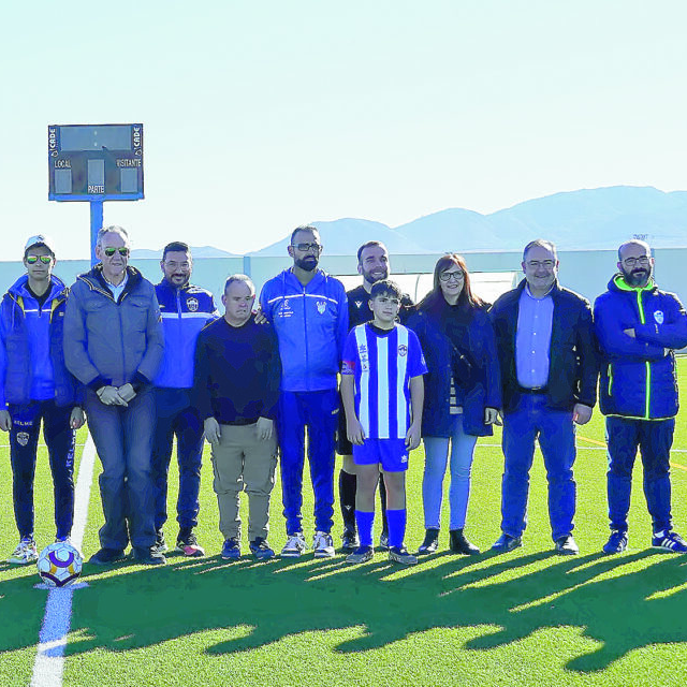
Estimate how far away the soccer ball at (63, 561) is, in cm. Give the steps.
Edge pixels: (36, 564), (82, 564)
Real size ≈ 23.3 cm
Size in the image = 82 - 36 = 46 px
Focal length ≈ 1040 px
Depth = focal length · real size / size in the image = 1040 · 23.3 / 46 = 526.8 cm
